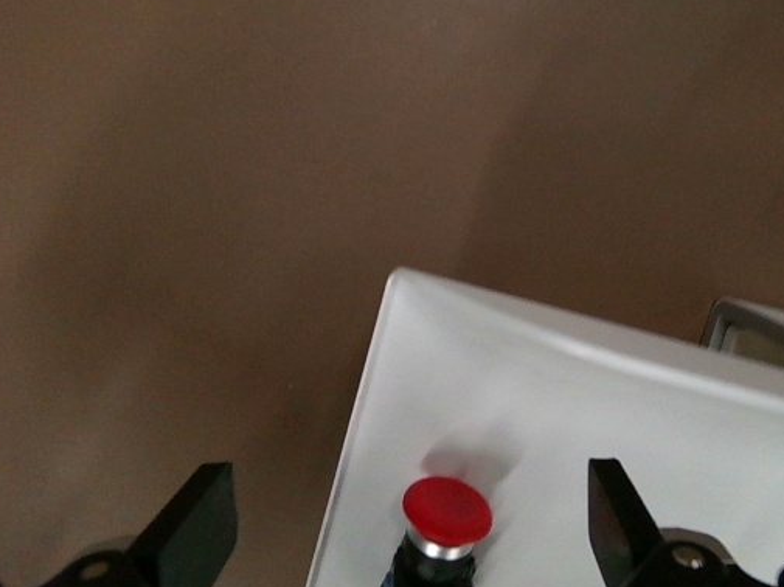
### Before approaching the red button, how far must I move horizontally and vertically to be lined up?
1.1 cm to the right and 7.0 cm down.

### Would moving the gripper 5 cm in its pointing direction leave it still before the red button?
Yes.

